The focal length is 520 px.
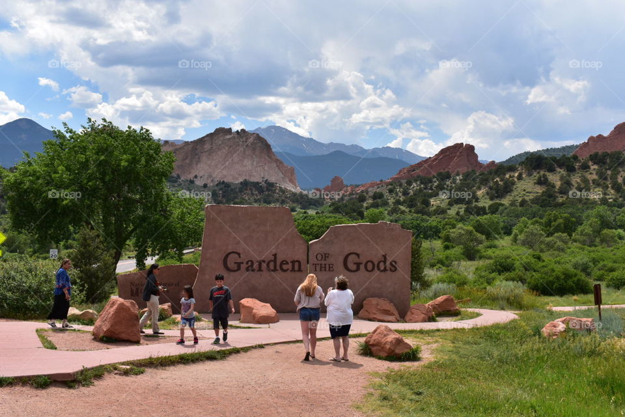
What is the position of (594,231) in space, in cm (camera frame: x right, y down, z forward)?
(2577, 211, 4703)

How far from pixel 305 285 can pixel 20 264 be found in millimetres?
10189

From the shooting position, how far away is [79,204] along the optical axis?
2366 centimetres

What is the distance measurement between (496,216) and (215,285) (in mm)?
45814

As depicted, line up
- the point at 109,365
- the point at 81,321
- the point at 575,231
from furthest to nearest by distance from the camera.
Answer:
the point at 575,231 → the point at 81,321 → the point at 109,365

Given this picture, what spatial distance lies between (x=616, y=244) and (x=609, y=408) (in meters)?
42.3

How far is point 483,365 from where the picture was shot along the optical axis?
31.3 ft

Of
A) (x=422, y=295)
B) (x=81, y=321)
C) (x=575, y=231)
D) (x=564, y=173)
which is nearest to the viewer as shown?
(x=81, y=321)

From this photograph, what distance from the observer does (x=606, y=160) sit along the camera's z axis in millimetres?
78500

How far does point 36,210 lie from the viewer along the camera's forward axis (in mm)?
24016

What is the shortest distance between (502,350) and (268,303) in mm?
7667

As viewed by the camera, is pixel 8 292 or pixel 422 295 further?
pixel 422 295

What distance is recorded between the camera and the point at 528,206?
218 ft

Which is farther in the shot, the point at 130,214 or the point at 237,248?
the point at 130,214

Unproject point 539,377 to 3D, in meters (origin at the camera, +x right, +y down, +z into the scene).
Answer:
(3.78, 2.81, 8.58)

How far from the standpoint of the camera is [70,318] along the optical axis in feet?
42.3

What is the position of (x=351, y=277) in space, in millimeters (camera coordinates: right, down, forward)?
(1248, 2175, 16312)

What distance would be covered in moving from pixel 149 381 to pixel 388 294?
9.92 meters

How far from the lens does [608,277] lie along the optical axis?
28.0 m

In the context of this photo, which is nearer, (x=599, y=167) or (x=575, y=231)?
(x=575, y=231)

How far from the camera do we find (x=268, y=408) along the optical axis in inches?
267

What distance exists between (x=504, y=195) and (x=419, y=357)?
69.6 m

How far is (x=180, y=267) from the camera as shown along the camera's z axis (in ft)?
55.6
